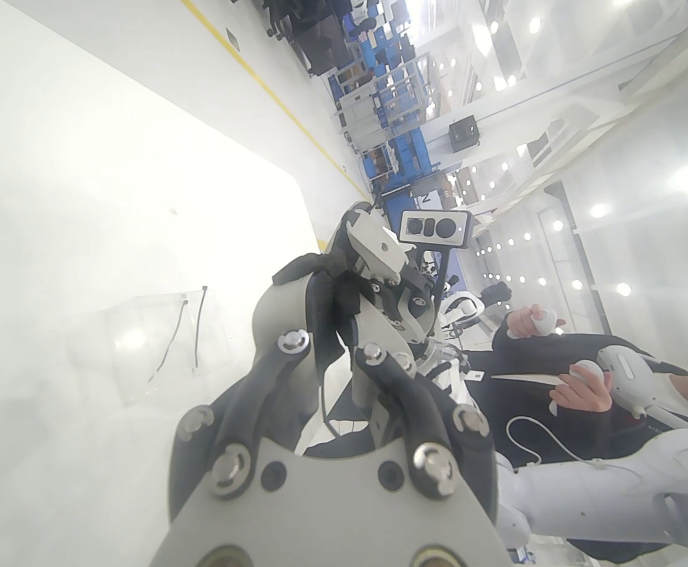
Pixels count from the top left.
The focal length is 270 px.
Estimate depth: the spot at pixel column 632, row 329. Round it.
5.0m.
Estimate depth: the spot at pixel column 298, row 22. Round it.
3.2m.
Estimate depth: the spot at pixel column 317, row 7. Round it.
2.9m.
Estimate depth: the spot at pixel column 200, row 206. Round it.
0.4m.
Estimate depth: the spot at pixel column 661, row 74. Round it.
4.1m.
